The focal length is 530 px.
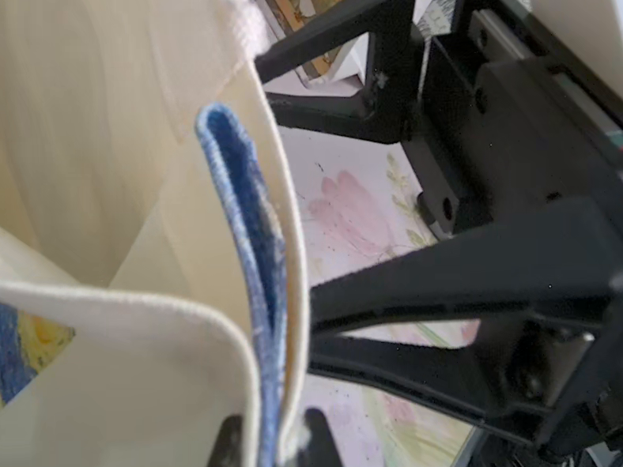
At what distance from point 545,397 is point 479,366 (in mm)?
16

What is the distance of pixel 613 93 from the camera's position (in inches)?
5.31

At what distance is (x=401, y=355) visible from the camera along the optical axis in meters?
0.142

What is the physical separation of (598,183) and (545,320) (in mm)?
30

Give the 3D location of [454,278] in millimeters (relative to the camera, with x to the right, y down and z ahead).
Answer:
(29, 8, 115)

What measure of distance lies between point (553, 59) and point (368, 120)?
0.080m

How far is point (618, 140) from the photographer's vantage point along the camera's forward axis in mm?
126

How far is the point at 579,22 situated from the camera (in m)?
0.131

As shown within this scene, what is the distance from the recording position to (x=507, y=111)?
144 millimetres

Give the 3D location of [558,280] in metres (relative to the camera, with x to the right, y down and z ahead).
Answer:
(0.046, 0.007, 0.108)

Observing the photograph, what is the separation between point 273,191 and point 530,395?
7.8 centimetres

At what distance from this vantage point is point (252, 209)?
0.311 feet

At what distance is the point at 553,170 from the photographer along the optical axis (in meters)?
0.130

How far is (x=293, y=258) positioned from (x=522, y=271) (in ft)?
0.150

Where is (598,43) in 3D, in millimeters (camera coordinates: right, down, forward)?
(69, -44, 129)

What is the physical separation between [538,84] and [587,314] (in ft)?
0.193

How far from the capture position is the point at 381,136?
21.9cm

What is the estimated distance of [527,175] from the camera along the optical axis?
142 millimetres
